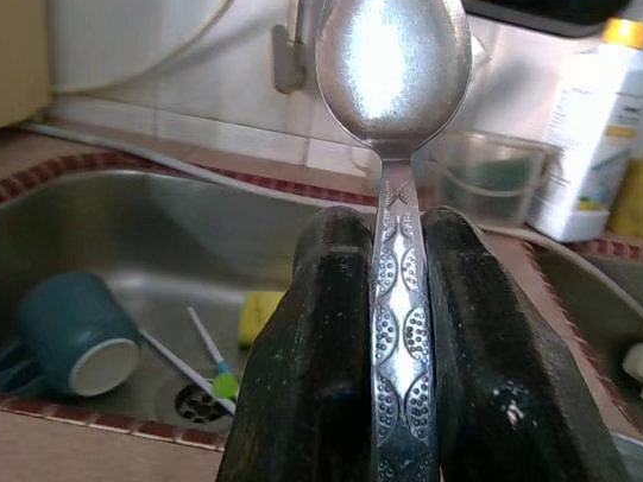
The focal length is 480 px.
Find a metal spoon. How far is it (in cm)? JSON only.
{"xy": [392, 54], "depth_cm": 11.5}
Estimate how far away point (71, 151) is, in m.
0.49
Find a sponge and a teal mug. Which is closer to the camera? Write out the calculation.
Sponge: at (260, 304), depth ≈ 51.4 cm
Teal mug: at (75, 346), depth ≈ 37.8 cm
Comparison: 37.8 < 51.4
Closer to the camera: teal mug
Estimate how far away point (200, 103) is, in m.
0.56
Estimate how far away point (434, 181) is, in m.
0.50
